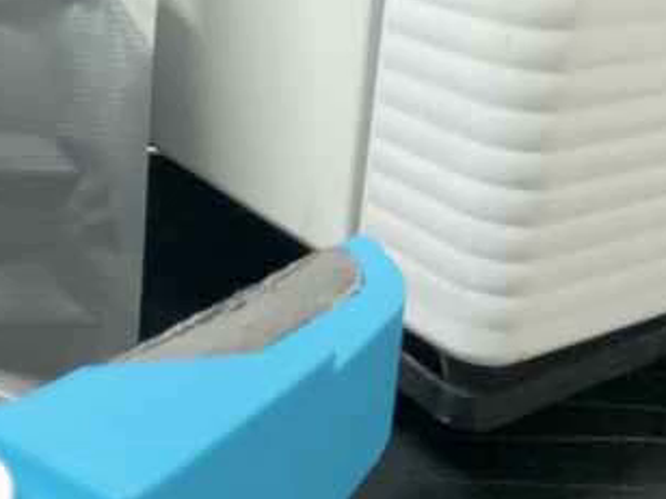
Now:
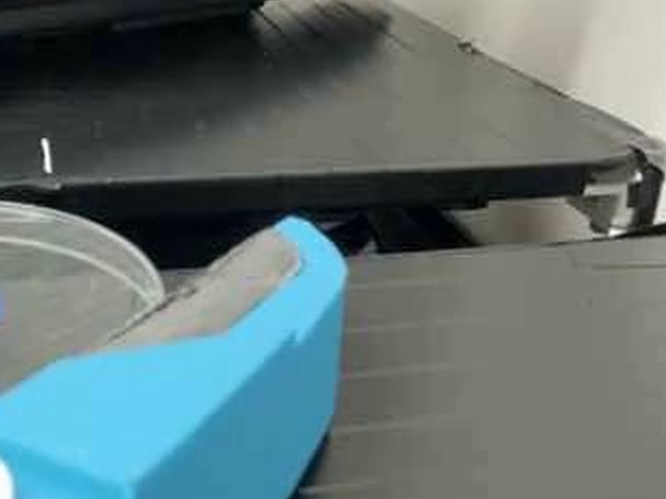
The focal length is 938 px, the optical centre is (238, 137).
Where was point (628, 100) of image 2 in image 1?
out of view
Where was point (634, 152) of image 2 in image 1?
out of view
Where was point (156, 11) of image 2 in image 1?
out of view
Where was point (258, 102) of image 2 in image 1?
out of view
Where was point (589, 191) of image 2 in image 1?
out of view
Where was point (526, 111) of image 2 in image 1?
out of view
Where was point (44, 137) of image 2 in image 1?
out of view
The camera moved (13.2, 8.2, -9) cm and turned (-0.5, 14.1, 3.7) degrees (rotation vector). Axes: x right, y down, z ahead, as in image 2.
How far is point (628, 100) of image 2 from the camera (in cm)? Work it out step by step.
Same point in image 1: out of view, so can't triangulate
Depth ~ 41.2 cm
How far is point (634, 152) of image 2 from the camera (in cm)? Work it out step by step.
Same point in image 1: out of view, so can't triangulate
Depth ~ 31.7 cm
